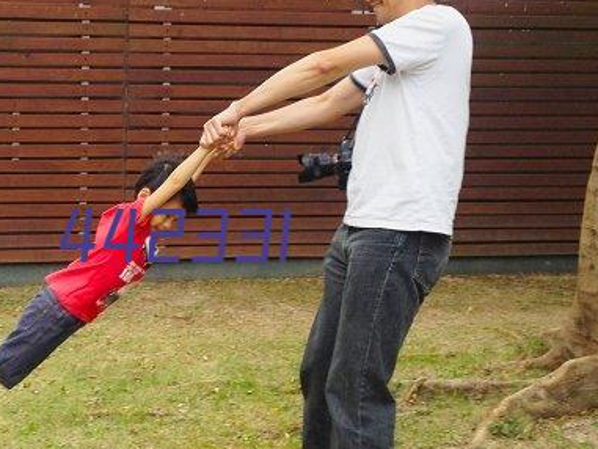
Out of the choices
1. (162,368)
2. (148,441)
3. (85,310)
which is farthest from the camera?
(162,368)

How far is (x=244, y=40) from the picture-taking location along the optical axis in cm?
801

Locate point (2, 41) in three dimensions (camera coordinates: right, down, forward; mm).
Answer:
(-2307, -1426, 7589)

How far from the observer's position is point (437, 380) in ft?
16.7

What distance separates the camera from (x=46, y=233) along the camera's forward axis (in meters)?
7.81

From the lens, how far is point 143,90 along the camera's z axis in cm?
788

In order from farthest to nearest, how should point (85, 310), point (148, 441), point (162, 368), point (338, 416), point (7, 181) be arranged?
point (7, 181) > point (162, 368) > point (148, 441) > point (85, 310) > point (338, 416)

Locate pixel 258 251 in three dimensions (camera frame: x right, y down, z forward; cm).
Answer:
(-34, 23, 818)

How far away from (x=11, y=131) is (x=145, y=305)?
179cm

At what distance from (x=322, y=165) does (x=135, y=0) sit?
4.75 meters

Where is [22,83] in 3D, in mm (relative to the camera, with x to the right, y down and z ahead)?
(-2169, -1107, 7669)

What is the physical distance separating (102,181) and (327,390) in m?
5.07

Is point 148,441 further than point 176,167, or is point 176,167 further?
point 148,441

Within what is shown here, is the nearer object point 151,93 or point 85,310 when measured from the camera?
point 85,310

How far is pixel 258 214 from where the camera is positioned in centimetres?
807

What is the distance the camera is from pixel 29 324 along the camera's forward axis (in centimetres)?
372

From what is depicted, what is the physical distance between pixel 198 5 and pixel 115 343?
120 inches

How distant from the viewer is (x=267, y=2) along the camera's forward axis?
8.04 meters

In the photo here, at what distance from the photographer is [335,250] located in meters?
3.32

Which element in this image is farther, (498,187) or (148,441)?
(498,187)

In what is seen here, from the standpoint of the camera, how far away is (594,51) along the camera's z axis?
8663 millimetres

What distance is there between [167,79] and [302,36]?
3.79 ft

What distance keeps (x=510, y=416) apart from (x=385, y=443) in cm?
157
